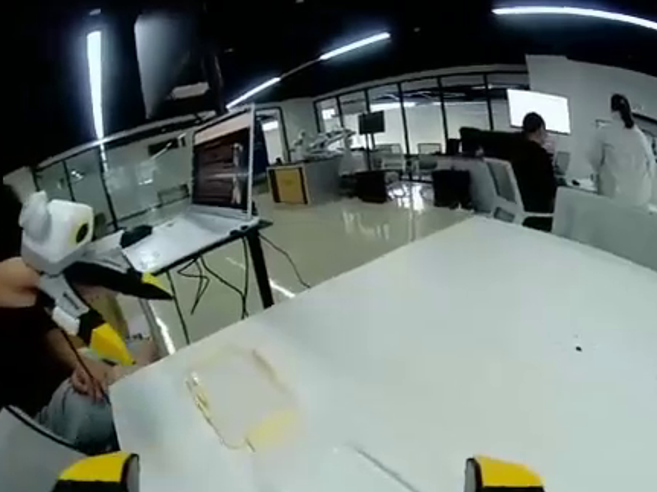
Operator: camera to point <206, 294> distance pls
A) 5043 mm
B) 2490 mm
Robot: B
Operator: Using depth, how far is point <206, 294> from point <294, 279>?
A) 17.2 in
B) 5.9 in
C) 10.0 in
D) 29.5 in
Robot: D
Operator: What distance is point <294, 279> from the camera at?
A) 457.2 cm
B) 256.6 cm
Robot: B
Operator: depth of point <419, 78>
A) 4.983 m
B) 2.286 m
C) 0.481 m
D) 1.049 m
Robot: A
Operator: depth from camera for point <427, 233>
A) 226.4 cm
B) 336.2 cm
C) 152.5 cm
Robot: B
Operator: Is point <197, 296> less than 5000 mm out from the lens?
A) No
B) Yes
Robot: B
